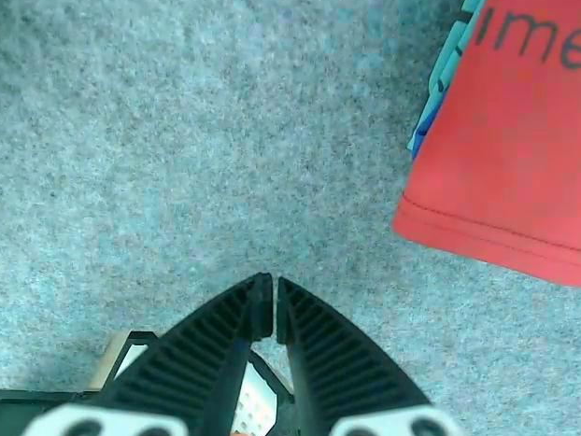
> What is the true 3D distance from the folded red shirt at (517, 133) to the point at (463, 409) (cm)? A rough figure will do.
20cm
> distance from camera to the point at (247, 289) (cm)? A rough figure will do.
13cm
> Estimate the distance that separates the point at (158, 141) and the point at (247, 289). (Unit: cm) A rough figure will do.
11cm
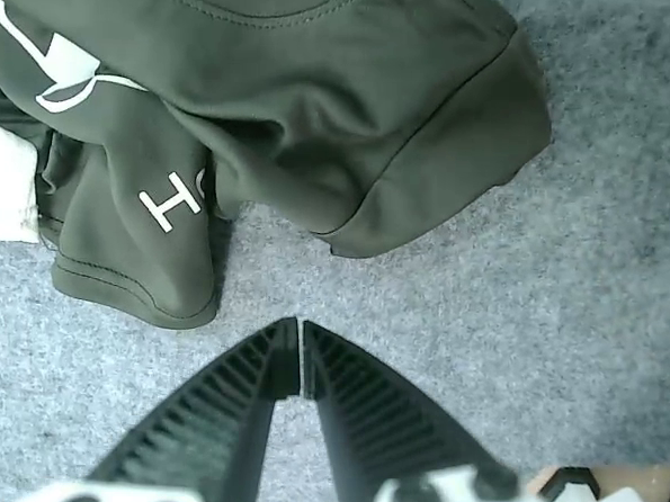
> What is the true 3D distance from the point at (635, 146) to the olive shirt at (307, 99) (cm)? A rough figure will do.
14cm
> distance from camera to the olive shirt at (307, 99) (cm)? A rough figure will do.
19cm
> Estimate the distance that separates the point at (313, 86) and the point at (225, 473). (Unit: cm) A rough figure will do.
15cm
